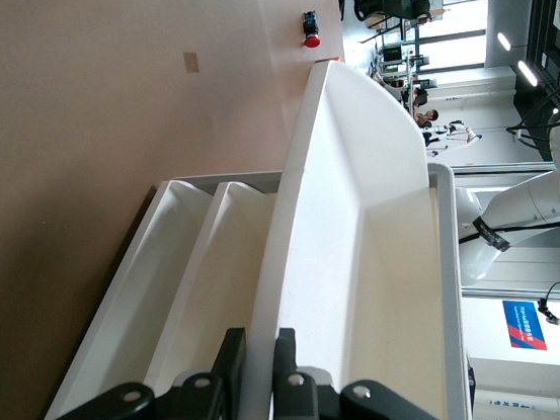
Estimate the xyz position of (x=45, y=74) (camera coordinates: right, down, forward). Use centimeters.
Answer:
(-17.6, -10.2, 29.1)

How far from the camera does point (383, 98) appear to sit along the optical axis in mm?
266

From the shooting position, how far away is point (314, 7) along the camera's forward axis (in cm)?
103.9

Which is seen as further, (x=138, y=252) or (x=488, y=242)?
(x=488, y=242)

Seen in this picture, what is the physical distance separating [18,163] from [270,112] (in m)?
0.501

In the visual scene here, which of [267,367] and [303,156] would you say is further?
[303,156]

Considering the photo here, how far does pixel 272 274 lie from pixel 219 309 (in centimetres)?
19.0

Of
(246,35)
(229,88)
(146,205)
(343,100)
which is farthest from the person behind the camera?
(246,35)

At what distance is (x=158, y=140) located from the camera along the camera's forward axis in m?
0.414

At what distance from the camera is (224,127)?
548 millimetres

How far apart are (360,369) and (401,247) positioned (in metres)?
0.111

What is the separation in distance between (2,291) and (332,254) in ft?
0.732

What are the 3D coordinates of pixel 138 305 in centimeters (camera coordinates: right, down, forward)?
(-12.5, 8.4, 34.9)

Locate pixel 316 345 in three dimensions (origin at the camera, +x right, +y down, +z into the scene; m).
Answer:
(0.023, 0.084, 0.244)

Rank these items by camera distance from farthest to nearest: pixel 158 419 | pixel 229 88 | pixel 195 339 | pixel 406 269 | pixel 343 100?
1. pixel 229 88
2. pixel 406 269
3. pixel 195 339
4. pixel 343 100
5. pixel 158 419

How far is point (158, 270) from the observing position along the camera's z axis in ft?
1.210

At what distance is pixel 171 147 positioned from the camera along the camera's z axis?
43.5 cm

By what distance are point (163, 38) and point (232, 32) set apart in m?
0.182

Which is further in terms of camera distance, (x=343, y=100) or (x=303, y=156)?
(x=343, y=100)

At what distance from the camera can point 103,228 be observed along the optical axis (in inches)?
13.48

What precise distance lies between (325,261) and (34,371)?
0.723 ft

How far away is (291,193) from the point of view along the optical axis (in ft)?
0.603

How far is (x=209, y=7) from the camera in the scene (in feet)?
1.697
